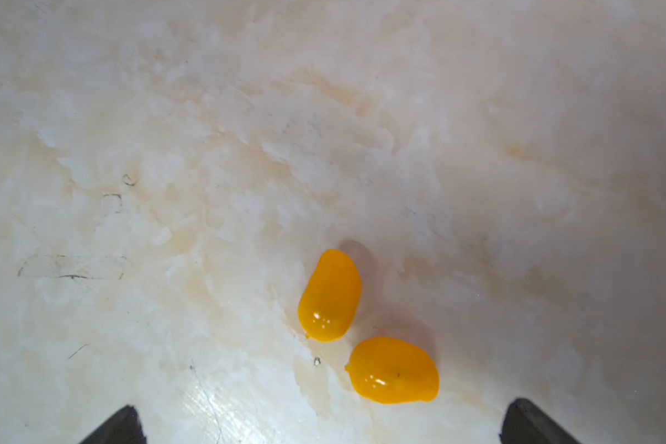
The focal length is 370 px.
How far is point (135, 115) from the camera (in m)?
0.226
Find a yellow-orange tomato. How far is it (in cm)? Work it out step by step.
Position in the image: (391, 368)
Edges: (348, 372), (435, 366)
Size in the image = sqrt((435 - 348)**2 + (372 - 366)**2) = 87 px
Real size ~ 3.8 cm
Distance = focal length * real size / size in the image = 370 * 3.8 / 87 = 16.2 cm
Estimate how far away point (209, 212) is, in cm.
20.7
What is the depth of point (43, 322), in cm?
21.2
